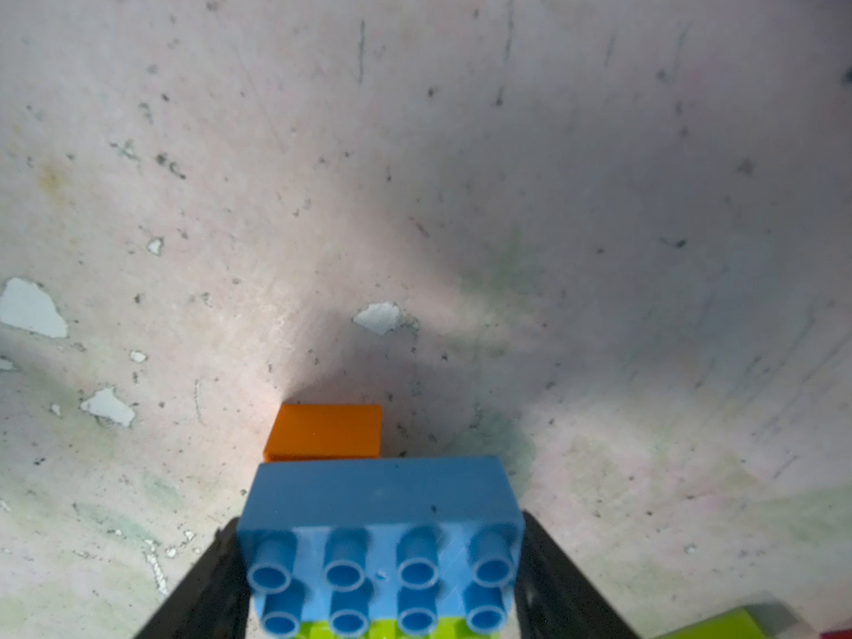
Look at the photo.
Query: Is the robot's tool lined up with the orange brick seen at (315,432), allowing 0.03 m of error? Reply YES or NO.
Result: YES
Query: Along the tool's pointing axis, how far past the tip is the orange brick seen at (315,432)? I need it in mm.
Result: 20 mm.
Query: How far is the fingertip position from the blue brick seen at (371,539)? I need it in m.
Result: Approximately 0.018 m.
